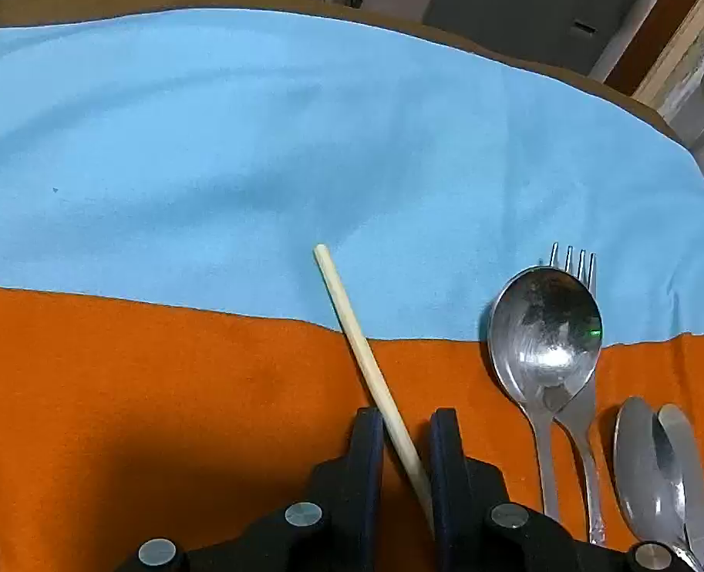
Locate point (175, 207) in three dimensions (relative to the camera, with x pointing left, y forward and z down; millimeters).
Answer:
(53, 133, -23)

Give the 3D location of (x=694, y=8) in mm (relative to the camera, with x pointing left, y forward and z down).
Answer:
(-548, 528, -475)

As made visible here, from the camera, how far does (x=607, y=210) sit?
0.19 m

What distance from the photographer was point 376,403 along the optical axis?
0.405 feet

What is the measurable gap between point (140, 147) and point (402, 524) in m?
0.13

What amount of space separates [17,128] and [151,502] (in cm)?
13.0

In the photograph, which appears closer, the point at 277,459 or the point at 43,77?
the point at 277,459

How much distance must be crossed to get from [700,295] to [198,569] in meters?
0.24

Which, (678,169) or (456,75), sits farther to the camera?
(678,169)

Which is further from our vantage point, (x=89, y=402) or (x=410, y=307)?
(x=410, y=307)

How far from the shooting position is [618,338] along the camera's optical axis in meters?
0.16

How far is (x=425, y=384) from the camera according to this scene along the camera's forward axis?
131 millimetres

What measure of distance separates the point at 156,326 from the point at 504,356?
0.10m

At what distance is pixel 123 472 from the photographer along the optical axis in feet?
0.31

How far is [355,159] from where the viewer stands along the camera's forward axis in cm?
16.2

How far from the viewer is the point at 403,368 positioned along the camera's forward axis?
13.3 cm

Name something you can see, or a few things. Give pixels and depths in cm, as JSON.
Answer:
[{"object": "orange-and-blue cloth", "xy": [106, 401], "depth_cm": 10.1}, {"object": "pale wooden chopstick", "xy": [356, 335], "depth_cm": 13.1}]

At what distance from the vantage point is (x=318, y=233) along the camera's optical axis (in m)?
0.15
